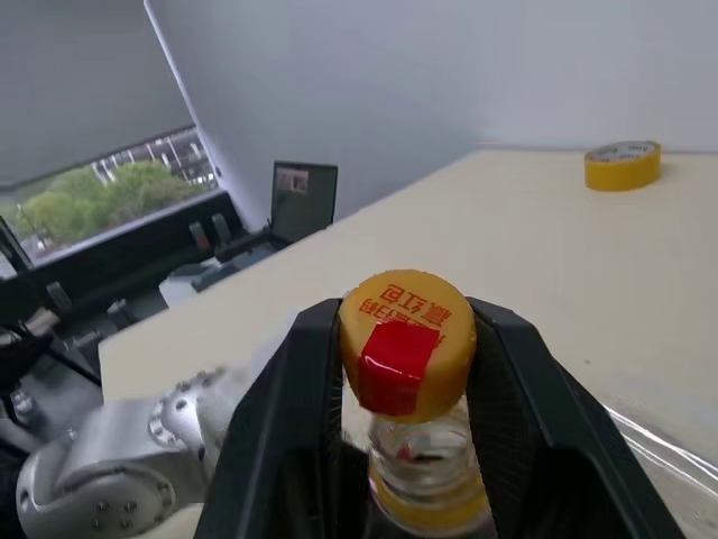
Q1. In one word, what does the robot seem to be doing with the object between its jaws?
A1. Grasping

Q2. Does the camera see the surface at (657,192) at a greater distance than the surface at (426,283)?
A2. yes

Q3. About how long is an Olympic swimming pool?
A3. An Olympic swimming pool is 50 metres long.

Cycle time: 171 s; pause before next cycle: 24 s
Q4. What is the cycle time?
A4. The cycle time is 171 s.

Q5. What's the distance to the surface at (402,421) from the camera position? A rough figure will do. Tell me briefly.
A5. Estimated at 0.08 m.

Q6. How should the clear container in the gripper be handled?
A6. Grip it gently and keep it upright.

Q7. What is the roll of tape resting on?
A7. The roll of tape is on the pale table.

